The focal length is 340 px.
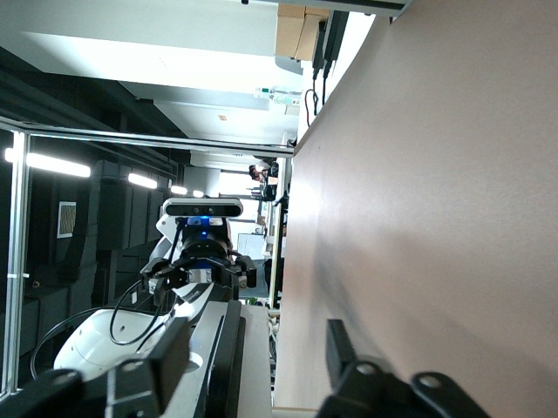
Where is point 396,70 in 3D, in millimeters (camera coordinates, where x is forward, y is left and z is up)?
(337, -116, 140)

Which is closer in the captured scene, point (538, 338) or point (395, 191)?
point (538, 338)

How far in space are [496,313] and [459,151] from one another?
0.332 feet

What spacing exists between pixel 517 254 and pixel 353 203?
1.003 ft

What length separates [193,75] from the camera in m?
3.137

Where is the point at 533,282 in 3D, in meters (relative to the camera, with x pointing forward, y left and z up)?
(0.148, -0.111, -0.032)

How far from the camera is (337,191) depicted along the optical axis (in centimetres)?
57.0

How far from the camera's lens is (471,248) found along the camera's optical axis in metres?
0.195

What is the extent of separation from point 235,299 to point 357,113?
1.032ft

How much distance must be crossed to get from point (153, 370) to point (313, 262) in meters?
0.653

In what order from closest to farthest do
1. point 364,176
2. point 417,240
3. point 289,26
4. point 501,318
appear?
point 501,318, point 417,240, point 364,176, point 289,26

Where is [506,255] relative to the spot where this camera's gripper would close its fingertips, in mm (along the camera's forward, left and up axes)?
(2, -122, 37)

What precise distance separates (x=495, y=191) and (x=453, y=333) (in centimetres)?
9.0

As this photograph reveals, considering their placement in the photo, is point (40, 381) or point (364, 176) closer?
point (40, 381)

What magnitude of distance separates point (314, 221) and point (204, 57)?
2.488 m

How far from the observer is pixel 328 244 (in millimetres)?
610

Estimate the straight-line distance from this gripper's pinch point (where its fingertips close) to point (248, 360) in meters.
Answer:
0.158

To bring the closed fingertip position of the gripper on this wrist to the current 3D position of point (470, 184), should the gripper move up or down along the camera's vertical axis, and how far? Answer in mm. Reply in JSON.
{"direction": "up", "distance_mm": 75}

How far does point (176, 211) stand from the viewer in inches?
18.81

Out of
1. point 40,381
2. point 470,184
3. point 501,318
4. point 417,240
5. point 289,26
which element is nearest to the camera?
point 40,381

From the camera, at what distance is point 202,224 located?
0.493 m

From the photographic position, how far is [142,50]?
9.096 feet

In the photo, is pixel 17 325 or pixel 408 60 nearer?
pixel 408 60

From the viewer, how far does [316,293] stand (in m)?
0.680

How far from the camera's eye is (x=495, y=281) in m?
0.172

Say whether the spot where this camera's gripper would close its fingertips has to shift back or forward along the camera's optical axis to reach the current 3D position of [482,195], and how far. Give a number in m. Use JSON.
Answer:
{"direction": "forward", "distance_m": 0.024}

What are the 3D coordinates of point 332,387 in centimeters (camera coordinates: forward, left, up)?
(13.6, -2.1, -7.2)
